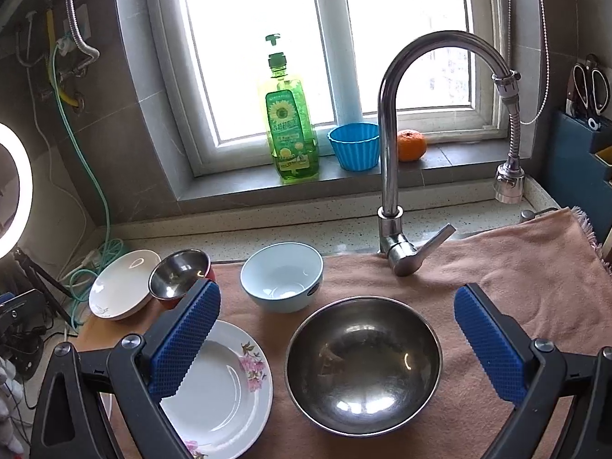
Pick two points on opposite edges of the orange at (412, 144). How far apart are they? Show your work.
Actual size ≈ 6.2 cm
Opposite edges: (412, 130), (412, 161)
Size in the image = 161 - 130 = 31 px
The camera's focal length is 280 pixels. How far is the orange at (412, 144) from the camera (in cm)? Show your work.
Depth = focal length * actual size / size in the image = 280 * 6.2 / 31 = 56.0 cm
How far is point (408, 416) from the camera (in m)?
0.179
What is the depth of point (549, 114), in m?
0.441
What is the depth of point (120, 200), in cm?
56.6
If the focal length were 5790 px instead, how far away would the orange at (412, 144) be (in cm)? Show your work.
Depth = focal length * actual size / size in the image = 5790 * 6.2 / 31 = 1158.0 cm
